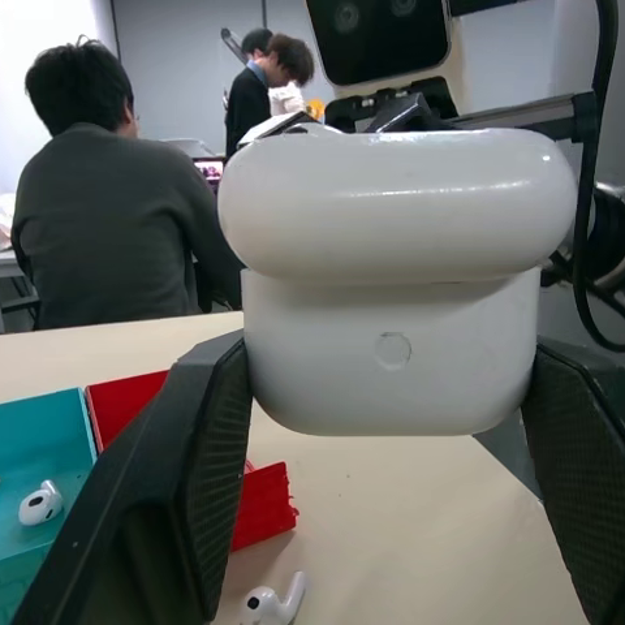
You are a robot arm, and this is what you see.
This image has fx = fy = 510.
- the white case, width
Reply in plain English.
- I'd say 4.9 cm.
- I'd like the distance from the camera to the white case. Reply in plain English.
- About 8.3 cm.
